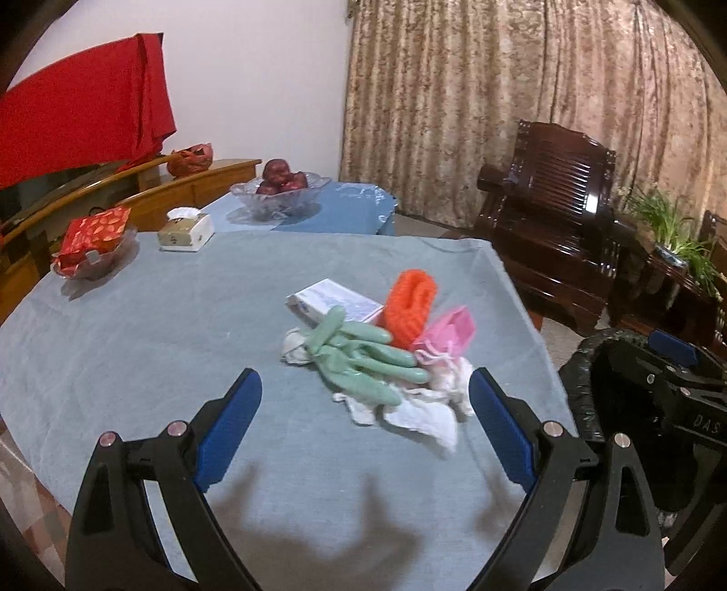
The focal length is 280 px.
- From this vantage point, how far off is the spot at pixel (429, 163)?
- 2029 mm.
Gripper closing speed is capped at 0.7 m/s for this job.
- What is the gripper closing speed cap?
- 0.7 m/s
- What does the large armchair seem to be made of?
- Dark wood
- Say whether the bench at pixel (136, 327) is located less than 160 mm from the camera that shot this. (Y/N)
- N
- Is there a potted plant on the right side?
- Yes, there is
- Which is the more distant of the spot at pixel (212, 187) and the green glove at pixel (364, 359)?
- Looks like the spot at pixel (212, 187).
- What depth does the camera see the spot at pixel (446, 221) at?
- Roughly 2185 mm from the viewpoint.
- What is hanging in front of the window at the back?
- A patterned curtain
